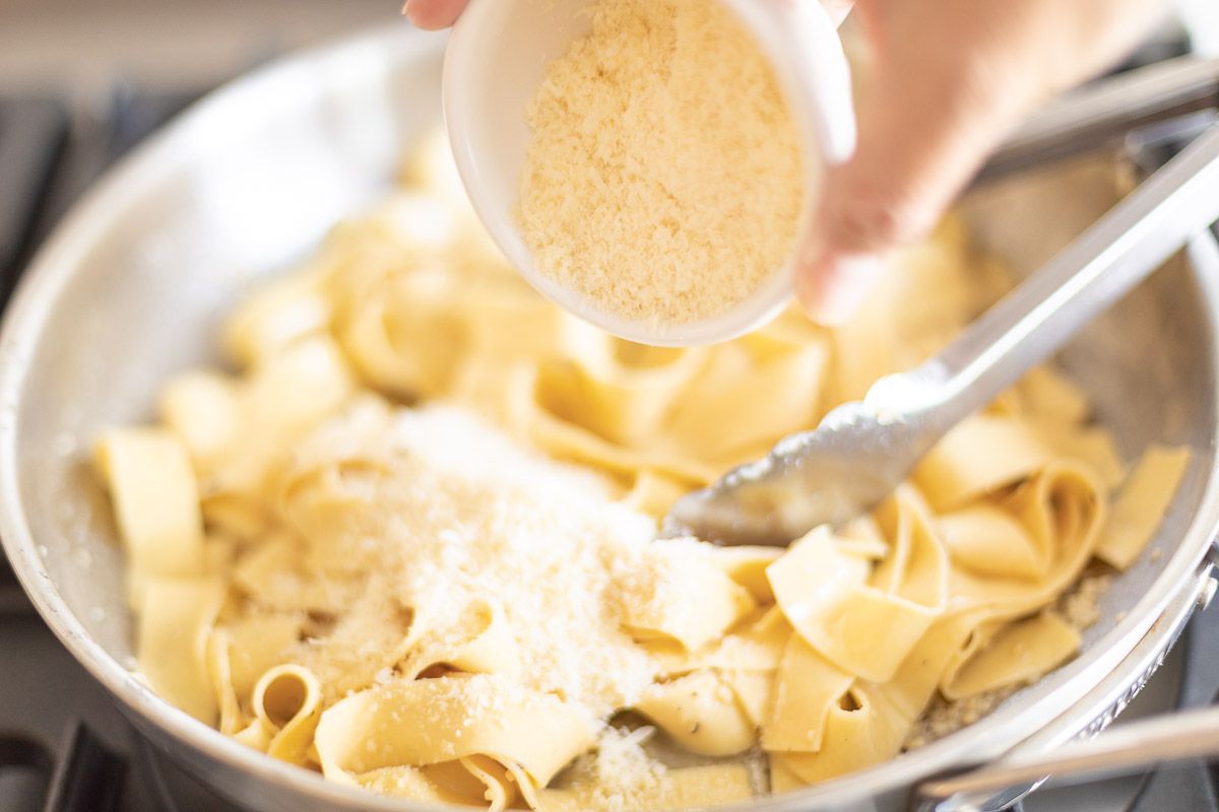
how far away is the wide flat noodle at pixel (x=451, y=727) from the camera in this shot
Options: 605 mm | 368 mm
368 mm
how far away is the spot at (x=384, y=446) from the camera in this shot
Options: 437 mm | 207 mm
437 mm
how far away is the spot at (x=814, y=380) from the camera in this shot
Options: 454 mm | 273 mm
454 mm
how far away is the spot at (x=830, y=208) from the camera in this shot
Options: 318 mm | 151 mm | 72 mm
318 mm
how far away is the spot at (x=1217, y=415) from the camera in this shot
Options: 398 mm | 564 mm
398 mm
